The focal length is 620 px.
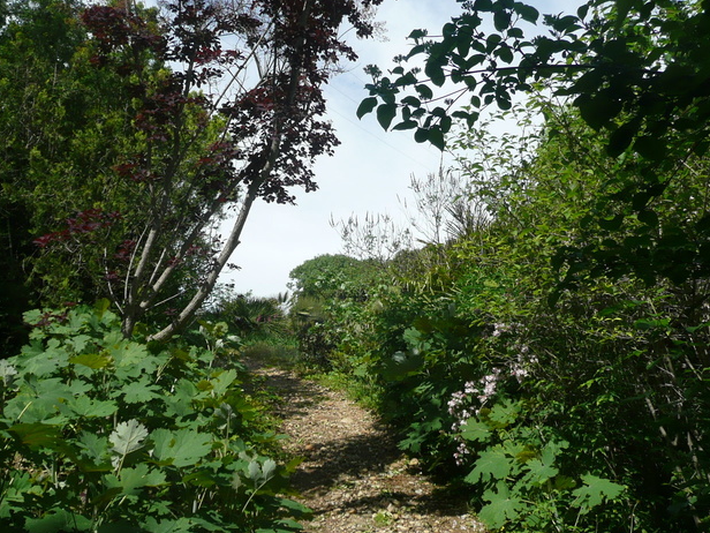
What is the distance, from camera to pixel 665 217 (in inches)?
110

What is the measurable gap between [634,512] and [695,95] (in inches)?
102

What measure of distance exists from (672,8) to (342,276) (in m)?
8.30

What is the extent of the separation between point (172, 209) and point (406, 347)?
268 cm

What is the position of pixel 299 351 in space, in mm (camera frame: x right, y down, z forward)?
(-1070, 1611, 11777)

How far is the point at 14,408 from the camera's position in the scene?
2.29 meters

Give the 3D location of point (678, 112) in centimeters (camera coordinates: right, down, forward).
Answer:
(78, -37, 152)

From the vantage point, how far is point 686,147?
203cm

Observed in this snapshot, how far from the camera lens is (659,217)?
2818 mm

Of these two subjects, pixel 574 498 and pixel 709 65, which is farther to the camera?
pixel 574 498

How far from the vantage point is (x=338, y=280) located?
10.4 m

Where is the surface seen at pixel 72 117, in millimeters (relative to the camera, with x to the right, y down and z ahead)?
(-4385, -2312, 9390)

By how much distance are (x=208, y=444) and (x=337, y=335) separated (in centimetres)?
752

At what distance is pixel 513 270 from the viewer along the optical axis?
3.54m

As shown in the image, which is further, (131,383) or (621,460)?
(621,460)

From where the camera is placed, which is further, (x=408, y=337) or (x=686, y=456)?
(x=408, y=337)

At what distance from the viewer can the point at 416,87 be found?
177cm

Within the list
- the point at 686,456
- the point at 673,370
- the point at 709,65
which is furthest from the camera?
the point at 673,370

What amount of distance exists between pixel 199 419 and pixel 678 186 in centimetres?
257

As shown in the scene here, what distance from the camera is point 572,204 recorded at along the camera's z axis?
3099 millimetres

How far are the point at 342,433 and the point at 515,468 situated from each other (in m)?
3.27

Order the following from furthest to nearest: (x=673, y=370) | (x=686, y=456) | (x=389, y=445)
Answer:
(x=389, y=445) > (x=673, y=370) > (x=686, y=456)

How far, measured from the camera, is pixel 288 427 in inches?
265
